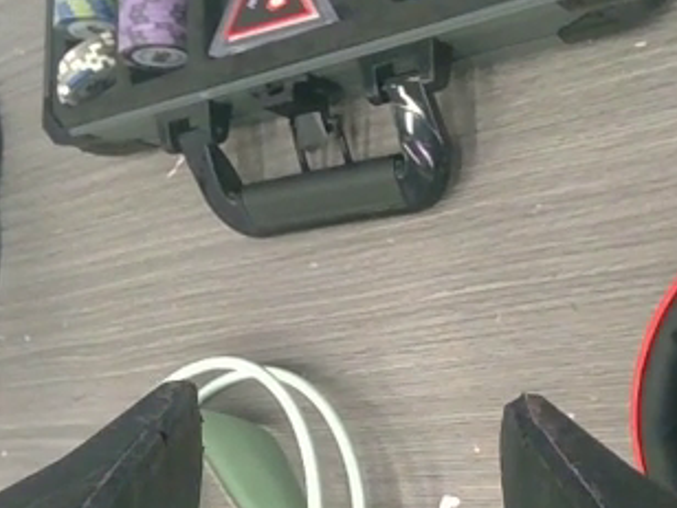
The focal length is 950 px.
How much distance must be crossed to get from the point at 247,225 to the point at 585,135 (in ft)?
0.55

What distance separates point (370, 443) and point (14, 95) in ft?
1.17

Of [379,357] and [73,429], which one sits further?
[73,429]

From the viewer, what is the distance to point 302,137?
44.0cm

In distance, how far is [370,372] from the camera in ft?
1.43

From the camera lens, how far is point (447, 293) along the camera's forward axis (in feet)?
1.37

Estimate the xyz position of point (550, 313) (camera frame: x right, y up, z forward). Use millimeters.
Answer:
(87, -24, 386)

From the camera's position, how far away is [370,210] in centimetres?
42.6

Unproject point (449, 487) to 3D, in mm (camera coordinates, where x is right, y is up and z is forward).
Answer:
(48, -100, 403)

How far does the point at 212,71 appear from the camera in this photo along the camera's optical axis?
44.7cm

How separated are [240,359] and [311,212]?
0.07 meters

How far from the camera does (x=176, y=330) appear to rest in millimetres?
514

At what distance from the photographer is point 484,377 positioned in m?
0.40

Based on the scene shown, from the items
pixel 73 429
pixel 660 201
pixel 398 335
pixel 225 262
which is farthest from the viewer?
pixel 73 429

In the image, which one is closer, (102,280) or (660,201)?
(660,201)

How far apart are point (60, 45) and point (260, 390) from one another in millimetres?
216

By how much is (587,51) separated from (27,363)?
38.4 cm

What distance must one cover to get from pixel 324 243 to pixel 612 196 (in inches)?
5.67

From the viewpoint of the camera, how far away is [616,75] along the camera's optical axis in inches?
15.06

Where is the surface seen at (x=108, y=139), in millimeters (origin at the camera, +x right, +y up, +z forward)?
(-121, 60, 512)

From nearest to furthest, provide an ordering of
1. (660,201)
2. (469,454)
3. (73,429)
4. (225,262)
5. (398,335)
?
(660,201) → (469,454) → (398,335) → (225,262) → (73,429)

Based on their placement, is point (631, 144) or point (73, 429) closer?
point (631, 144)

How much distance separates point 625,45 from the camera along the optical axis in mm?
382
